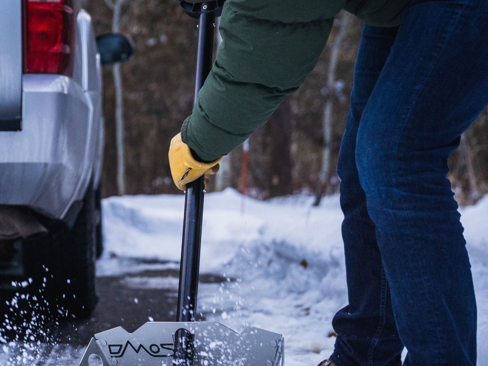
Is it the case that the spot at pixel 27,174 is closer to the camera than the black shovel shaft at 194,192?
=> no
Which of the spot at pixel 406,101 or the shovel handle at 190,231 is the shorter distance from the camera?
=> the spot at pixel 406,101
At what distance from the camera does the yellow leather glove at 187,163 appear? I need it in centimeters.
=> 207.6 centimeters
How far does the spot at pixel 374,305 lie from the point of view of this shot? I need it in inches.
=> 88.4 inches
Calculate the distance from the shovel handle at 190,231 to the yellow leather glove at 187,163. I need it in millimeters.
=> 163 millimeters
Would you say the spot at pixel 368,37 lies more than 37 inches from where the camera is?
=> yes
